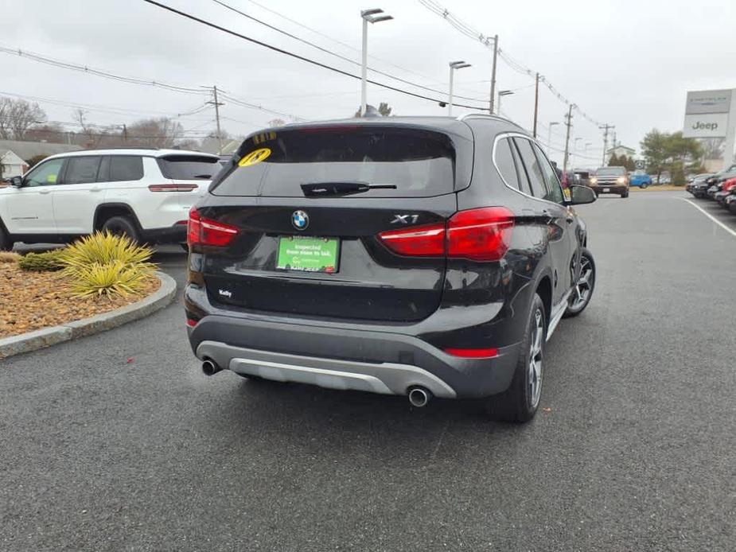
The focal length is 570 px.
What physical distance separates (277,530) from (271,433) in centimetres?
90

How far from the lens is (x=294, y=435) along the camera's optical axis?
3.23 meters

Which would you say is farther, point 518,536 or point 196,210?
point 196,210

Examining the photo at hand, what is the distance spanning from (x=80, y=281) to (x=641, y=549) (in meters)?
5.94

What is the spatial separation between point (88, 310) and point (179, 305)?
1.00m

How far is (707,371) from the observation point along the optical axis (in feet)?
13.7

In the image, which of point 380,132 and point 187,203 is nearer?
point 380,132

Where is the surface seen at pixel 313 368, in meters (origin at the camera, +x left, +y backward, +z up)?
(0.27, -2.84, -0.46)

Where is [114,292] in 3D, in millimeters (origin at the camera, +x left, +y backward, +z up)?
(2747, -6145, -177)

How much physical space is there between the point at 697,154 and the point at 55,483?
8733 cm

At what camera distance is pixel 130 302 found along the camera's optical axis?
603 cm

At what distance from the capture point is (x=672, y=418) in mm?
3400

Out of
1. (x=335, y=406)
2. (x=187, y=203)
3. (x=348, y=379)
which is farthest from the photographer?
(x=187, y=203)

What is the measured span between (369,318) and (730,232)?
14139mm

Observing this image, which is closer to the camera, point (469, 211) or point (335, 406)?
point (469, 211)

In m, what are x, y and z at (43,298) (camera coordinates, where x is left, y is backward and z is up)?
(3.44, -6.01, -0.24)

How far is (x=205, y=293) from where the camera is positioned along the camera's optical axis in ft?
10.5

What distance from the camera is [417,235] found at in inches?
104

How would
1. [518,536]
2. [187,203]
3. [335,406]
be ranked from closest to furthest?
[518,536], [335,406], [187,203]

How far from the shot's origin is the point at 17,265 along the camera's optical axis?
7.53 m

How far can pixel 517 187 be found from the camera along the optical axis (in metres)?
3.29

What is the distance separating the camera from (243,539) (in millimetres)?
2344

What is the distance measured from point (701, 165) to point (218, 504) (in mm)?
90442
